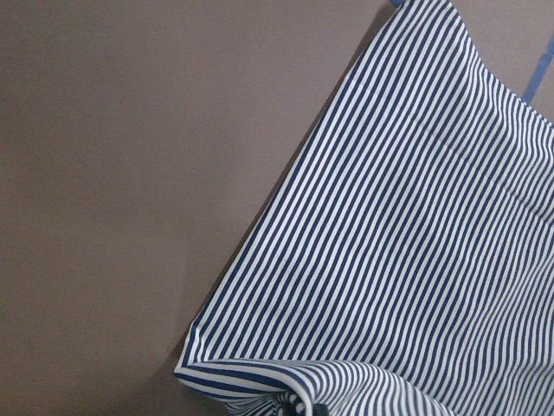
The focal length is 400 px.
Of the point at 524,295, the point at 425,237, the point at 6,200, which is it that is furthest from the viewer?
the point at 524,295

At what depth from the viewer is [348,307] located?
11.22 inches

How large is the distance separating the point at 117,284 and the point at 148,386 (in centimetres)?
6.7

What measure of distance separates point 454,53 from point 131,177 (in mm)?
253

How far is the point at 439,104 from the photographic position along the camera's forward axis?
0.309 m

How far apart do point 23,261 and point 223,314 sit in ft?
0.404

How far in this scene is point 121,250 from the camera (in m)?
0.250

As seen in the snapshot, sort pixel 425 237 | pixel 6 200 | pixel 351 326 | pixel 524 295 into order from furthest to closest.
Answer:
pixel 524 295 > pixel 425 237 > pixel 351 326 > pixel 6 200

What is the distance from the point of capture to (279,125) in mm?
278

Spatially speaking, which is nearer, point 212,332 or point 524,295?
point 212,332

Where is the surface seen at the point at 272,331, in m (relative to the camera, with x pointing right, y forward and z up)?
(-0.003, 0.270, -0.081)

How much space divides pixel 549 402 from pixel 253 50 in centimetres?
36.0

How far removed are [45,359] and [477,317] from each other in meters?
0.304

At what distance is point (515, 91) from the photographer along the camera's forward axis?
12.93 inches

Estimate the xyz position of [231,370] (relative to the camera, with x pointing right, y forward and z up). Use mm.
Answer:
(-25, 217, -86)

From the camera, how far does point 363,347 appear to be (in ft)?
0.941

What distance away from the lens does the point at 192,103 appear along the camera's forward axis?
264 mm

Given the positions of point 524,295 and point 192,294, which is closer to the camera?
point 192,294

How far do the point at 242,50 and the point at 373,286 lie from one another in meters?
0.190

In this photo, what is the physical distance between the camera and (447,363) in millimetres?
307

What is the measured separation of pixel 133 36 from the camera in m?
0.258

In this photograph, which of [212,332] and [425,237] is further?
[425,237]

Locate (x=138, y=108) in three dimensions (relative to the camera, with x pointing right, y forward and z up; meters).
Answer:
(-0.088, 0.255, 0.064)
